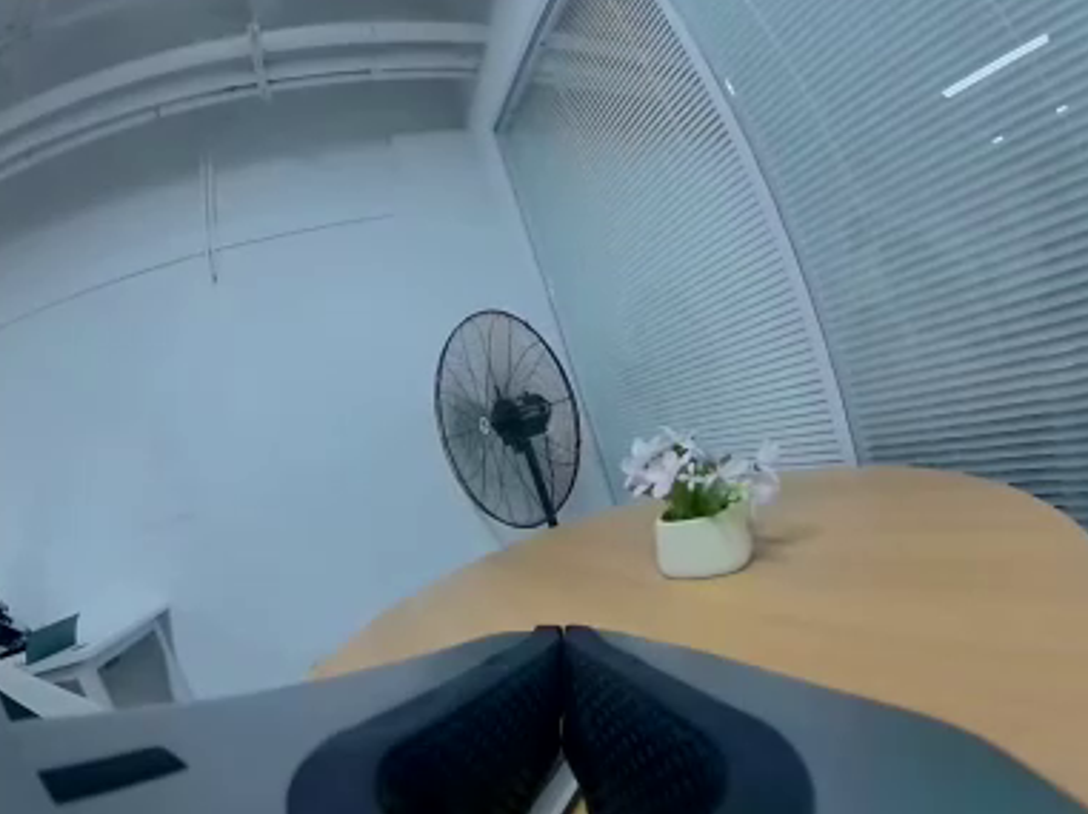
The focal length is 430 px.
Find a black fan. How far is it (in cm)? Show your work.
Location: (506, 407)
Endpoints: (442, 427), (575, 411)
Span in pixels = √((575 − 442)² + (427 − 411)²) = 134 px
True span ≈ 48.5 cm
Depth = focal length × true span / span in pixels = 430 × 48.5 / 134 = 155.6 cm
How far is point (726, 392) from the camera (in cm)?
108.4
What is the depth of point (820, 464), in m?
0.87
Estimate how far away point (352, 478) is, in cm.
162.7
